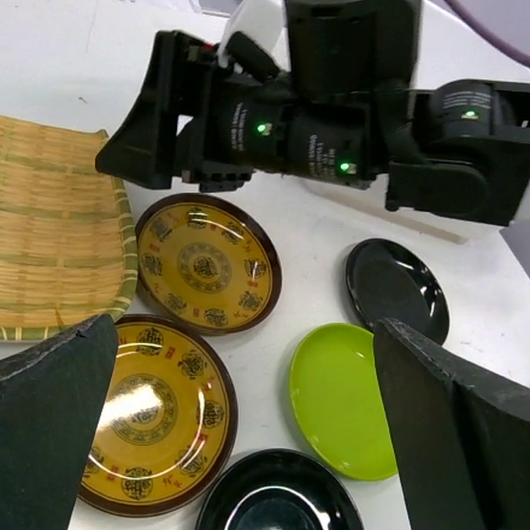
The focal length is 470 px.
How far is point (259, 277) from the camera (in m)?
0.477
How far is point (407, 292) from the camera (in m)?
0.573
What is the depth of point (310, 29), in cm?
23.6
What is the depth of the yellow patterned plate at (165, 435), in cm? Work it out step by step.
Actual size ≈ 14.1 cm
Edges: (145, 516), (187, 332)
Apparent size = √((187 - 145)² + (516 - 332)²) = 189 px
Depth = focal length · actual size / apparent size = 470 · 14.1 / 189 = 35.1 cm
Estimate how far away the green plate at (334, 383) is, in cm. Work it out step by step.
Actual size ≈ 14.1 cm
Edges: (324, 325), (351, 477)
Apparent size = √((351 - 324)² + (477 - 325)²) = 154 px
Depth = focal length · actual size / apparent size = 470 · 14.1 / 154 = 43.0 cm
